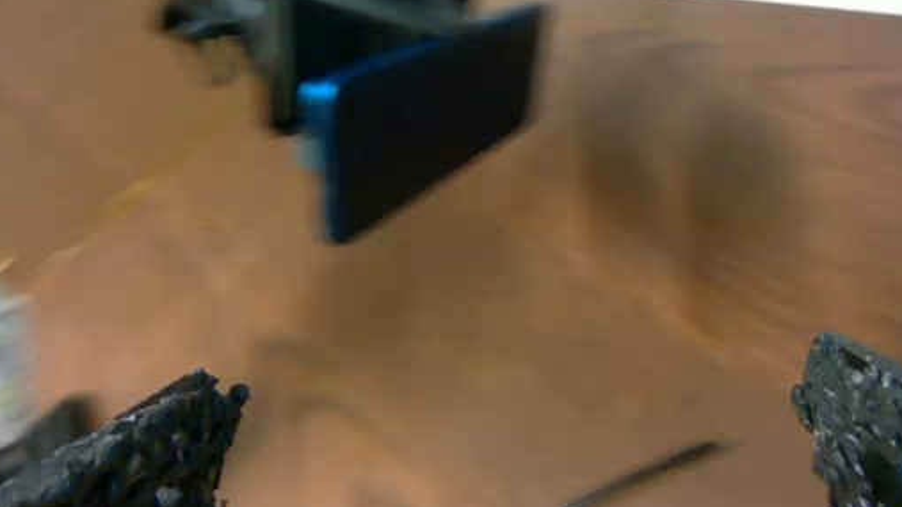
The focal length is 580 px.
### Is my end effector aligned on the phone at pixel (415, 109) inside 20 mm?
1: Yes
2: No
2

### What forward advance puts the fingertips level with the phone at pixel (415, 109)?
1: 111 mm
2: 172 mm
2

